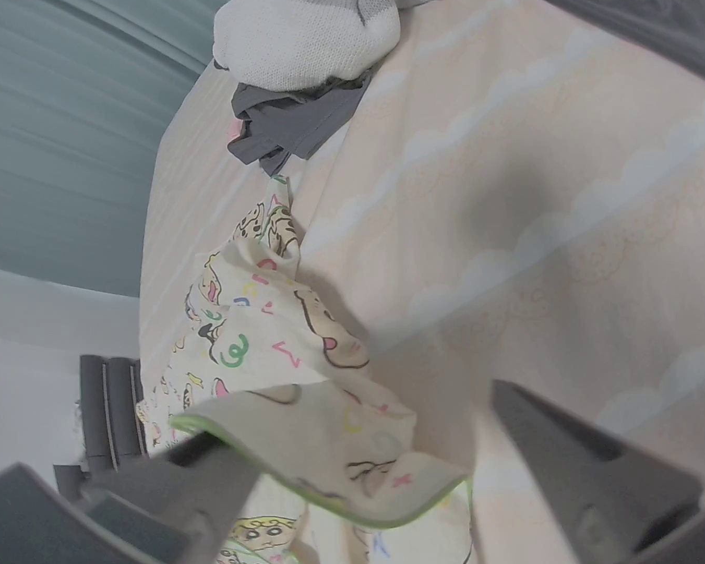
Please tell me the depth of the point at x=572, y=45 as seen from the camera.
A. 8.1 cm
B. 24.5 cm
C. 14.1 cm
A
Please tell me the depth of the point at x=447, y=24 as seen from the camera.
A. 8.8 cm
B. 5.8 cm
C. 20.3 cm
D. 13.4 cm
D
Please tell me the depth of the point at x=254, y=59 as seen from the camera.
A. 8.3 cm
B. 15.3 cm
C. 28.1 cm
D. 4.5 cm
B
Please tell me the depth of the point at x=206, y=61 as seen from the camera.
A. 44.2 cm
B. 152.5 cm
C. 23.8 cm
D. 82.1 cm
D
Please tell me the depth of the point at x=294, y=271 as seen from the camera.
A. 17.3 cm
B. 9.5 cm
A
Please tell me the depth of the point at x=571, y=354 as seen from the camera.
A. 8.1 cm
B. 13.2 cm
A
